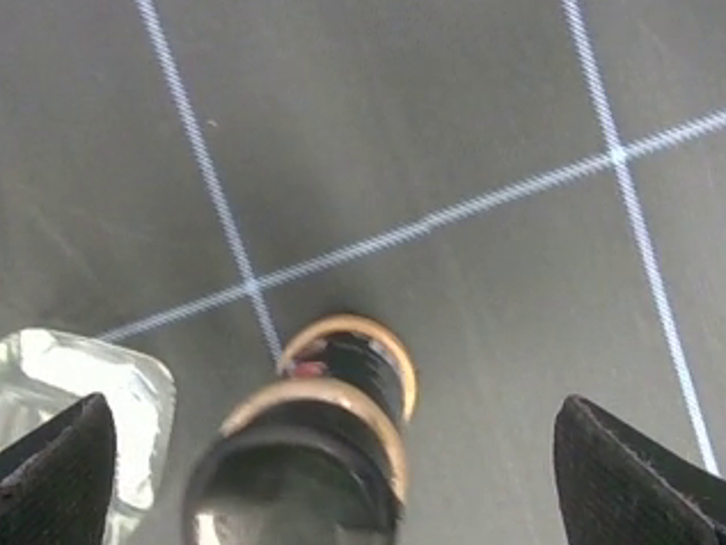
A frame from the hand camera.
Q: Figure out whether the point at (x=514, y=365) or the point at (x=250, y=516) is nearer the camera. Tell me briefly.
A: The point at (x=250, y=516), I think.
Q: What's the 3D distance the point at (x=681, y=257) to the point at (x=527, y=406)? Report lengths in centimetres. Round it. Tell me briefly.
A: Around 6 cm.
Q: Tell me the distance between the point at (x=514, y=365) and the point at (x=250, y=516). Report lengths in centimetres. Round it. Tell me briefly.
A: Best guess: 12 cm.
Q: camera to the point at (x=527, y=406) distance pls
Report lengths in centimetres. Round it. Tell me briefly.
A: 26 cm or so.
Q: Find the depth of the point at (x=679, y=289). Report lengths in centimetres. Round it. Tell me briefly.
A: 25 cm, roughly.
Q: I'd like the distance from the camera to the point at (x=681, y=257). Report lengths in centimetres. Round it. Answer in a sentence.
A: I'd say 25 cm.
